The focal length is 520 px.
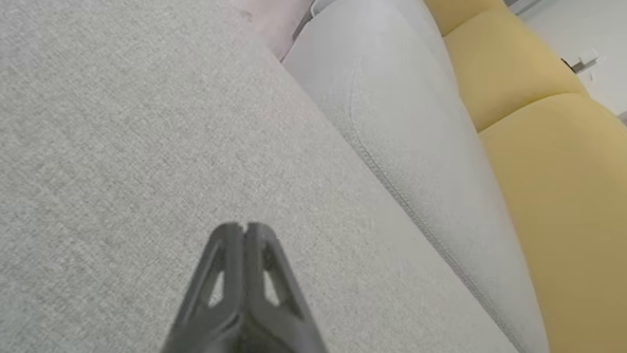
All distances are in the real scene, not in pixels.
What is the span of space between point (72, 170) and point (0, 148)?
26 mm

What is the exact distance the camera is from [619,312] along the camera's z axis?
0.899 metres

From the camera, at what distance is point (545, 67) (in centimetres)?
181.4

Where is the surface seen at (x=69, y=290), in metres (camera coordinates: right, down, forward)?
(-0.076, 0.036, 0.151)

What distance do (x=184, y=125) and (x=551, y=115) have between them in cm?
149.2

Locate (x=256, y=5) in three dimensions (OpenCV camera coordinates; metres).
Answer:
(-0.187, -0.548, 1.671)

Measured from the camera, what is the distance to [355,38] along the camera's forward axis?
1020mm

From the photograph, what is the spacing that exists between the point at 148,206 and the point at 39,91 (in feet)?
0.196

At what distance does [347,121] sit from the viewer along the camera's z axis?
0.676 meters

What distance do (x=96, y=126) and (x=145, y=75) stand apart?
55 millimetres

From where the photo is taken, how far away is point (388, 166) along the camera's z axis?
0.665m

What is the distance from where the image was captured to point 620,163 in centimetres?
121.7

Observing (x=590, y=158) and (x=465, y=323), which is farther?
(x=590, y=158)

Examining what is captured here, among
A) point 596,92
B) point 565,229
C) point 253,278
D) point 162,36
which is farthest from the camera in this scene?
point 596,92

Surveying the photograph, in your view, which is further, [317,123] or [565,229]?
[565,229]

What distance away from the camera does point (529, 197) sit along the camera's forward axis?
1.297m

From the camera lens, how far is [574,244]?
42.72 inches

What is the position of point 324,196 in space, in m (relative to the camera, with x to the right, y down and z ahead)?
(0.006, 0.012, 0.331)

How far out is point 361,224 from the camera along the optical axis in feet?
1.165

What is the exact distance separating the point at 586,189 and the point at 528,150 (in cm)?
28.9

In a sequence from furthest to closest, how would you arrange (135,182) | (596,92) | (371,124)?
(596,92)
(371,124)
(135,182)

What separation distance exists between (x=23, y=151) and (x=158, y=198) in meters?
0.056

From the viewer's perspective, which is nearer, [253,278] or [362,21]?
[253,278]
